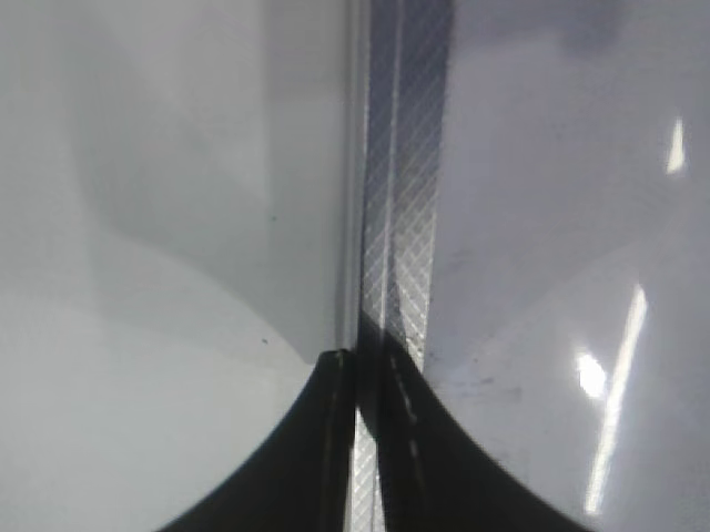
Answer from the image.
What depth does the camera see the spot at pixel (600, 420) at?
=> Around 0.14 m
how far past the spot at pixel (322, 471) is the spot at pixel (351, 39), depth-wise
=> Around 0.02 m
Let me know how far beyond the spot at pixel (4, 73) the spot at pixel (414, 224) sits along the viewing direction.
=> Around 0.02 m
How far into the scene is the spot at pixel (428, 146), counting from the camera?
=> Around 0.10 m
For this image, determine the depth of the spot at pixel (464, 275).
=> Around 0.12 m
